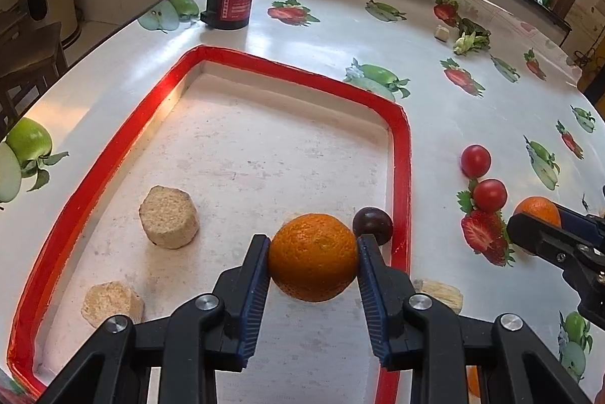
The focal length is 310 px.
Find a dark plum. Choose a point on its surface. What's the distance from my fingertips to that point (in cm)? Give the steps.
Where the fingertips would meet: at (311, 244), depth ~ 13.1 cm
Dark plum: at (372, 224), depth ~ 19.8 cm
Ahead = object depth - fingertip depth = 19.8 - 13.1 = 6.7 cm
Right of the fingertips ~ 4.0 cm
Down from the fingertips ~ 0.6 cm
Straight-line distance = sqrt(ahead**2 + right**2 + down**2) = sqrt(6.7**2 + 4.0**2 + 0.6**2) = 7.8 cm
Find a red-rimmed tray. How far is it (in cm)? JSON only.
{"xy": [401, 155], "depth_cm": 24.9}
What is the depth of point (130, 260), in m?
0.161
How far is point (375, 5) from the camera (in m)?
0.517
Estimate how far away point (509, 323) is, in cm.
6.3
